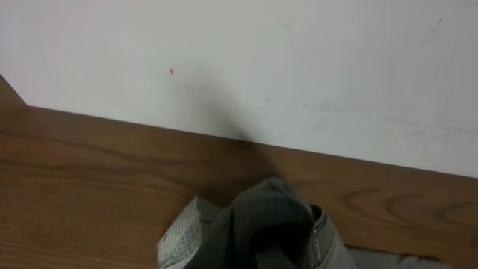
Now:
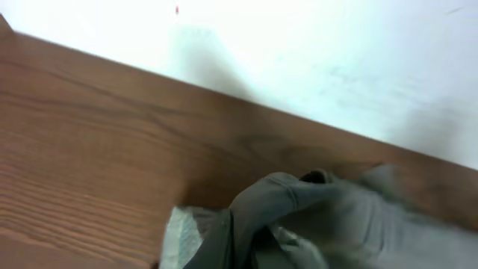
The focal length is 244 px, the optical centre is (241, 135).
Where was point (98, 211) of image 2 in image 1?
out of view
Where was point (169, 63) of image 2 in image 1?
[169, 117]
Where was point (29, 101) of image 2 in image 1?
[41, 170]
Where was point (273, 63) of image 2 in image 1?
[266, 105]
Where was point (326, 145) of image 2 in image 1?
[330, 175]
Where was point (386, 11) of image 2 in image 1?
[361, 48]
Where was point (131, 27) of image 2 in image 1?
[130, 90]
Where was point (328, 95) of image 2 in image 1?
[324, 127]
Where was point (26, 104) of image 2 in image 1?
[39, 173]
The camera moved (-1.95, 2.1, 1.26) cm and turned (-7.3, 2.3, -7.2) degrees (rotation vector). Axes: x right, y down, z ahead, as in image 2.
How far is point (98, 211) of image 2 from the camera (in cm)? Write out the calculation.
Match in image 1: out of view, so can't triangulate
Estimated depth: about 37.8 cm
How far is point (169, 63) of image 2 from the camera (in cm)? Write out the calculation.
Match in image 1: (169, 117)
Lens distortion: small
Corrected for the turn = (169, 117) rotated by (7.3, -2.3, 7.2) degrees = (162, 75)
Shift in y = 75 - 63 = 12 px
Pixels from centre = 75 - 135 = -60 px
Depth = (focal length * move down - pixels from centre * move ahead) / shift = (244 * 2.1 - (-60) * 1.26) / 12 = (512.4 - (-75.6)) / 12 = 588 / 12 = 49.0 cm
